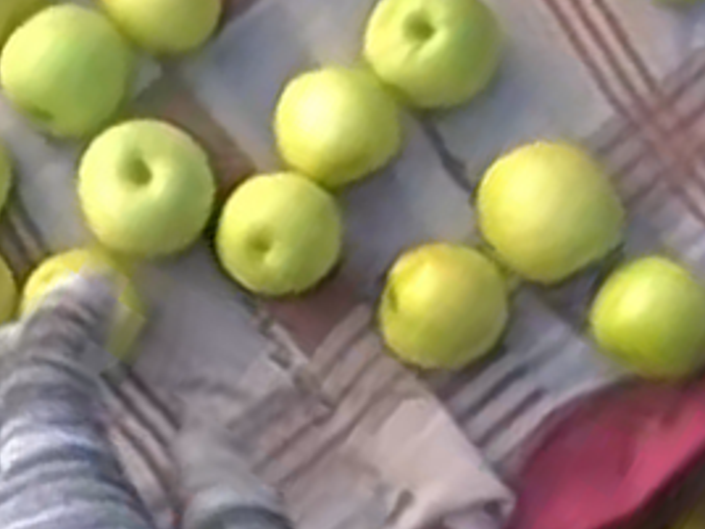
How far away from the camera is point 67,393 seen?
0.372 metres

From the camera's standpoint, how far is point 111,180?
464mm

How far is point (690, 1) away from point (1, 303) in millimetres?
199

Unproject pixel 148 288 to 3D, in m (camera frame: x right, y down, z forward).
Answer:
(-0.053, 0.006, 0.484)

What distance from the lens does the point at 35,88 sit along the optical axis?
47.4 centimetres

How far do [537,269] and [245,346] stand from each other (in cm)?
7.7

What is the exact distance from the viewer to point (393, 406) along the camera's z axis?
48.1 centimetres

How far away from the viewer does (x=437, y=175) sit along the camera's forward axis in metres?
0.499

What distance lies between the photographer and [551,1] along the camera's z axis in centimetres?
51.5

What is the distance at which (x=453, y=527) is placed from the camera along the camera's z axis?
1.580 ft

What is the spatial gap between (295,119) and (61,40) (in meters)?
0.064

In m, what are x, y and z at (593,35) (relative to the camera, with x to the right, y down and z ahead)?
(0.064, -0.062, 0.515)

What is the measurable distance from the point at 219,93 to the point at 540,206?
9.0cm

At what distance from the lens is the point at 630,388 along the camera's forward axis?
0.493m

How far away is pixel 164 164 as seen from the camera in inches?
18.30

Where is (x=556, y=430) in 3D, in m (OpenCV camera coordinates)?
(0.052, 0.042, 0.491)
